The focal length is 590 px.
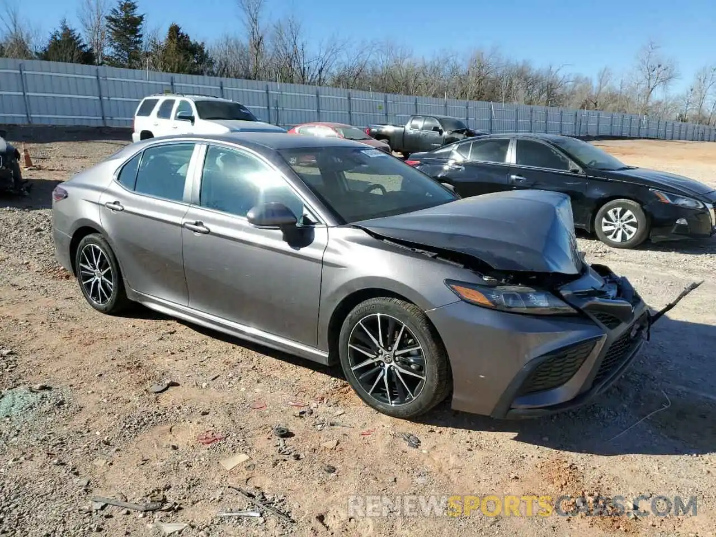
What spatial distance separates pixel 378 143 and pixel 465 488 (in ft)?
51.9

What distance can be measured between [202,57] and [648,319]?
2079 inches

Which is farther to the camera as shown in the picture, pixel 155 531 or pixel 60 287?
pixel 60 287

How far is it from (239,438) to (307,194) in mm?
1544

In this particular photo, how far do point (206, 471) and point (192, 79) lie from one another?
87.1 ft

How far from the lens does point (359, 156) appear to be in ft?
14.7

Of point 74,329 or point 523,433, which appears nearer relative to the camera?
point 523,433

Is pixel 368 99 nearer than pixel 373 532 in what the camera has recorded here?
No

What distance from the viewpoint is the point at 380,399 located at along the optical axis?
137 inches

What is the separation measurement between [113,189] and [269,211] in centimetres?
200

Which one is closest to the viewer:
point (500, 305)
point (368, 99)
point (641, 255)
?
point (500, 305)

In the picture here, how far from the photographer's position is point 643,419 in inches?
137

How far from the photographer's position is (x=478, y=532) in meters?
2.57

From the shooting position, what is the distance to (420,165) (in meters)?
9.84

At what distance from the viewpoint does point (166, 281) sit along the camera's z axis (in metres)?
4.41

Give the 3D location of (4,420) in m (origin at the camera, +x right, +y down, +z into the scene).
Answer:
(-2.04, 0.88, 3.39)

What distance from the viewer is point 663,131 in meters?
69.7

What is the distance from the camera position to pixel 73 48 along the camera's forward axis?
4544cm

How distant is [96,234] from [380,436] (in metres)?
3.10

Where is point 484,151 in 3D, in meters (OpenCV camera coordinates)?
(1.99, -1.84, 9.23)

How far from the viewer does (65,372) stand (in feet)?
13.2

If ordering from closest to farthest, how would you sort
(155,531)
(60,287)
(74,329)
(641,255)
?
(155,531), (74,329), (60,287), (641,255)

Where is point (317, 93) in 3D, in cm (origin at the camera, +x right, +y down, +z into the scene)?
(-214, -925, 3098)
